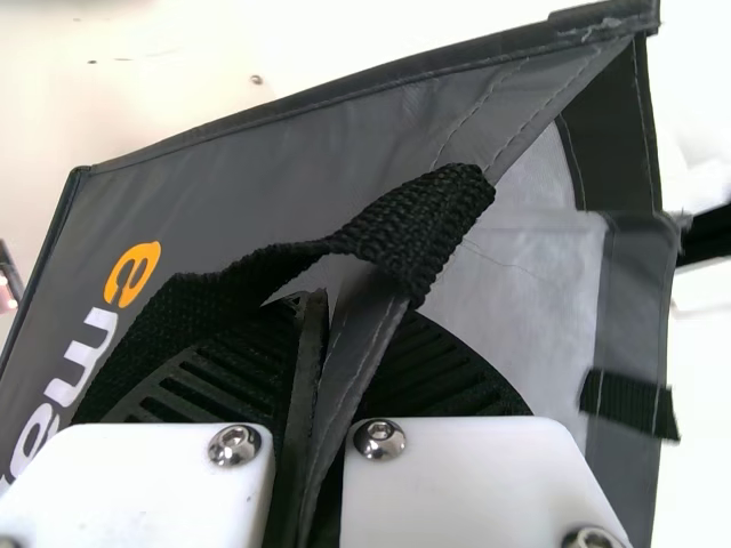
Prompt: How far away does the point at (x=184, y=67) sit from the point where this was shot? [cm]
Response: 58.7

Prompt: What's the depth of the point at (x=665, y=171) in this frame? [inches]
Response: 13.4

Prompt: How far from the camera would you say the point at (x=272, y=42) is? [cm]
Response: 62.1

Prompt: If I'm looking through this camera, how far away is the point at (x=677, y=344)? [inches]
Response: 14.9

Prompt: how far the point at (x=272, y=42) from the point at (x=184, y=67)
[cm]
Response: 12.5

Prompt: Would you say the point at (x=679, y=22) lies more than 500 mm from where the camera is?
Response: no

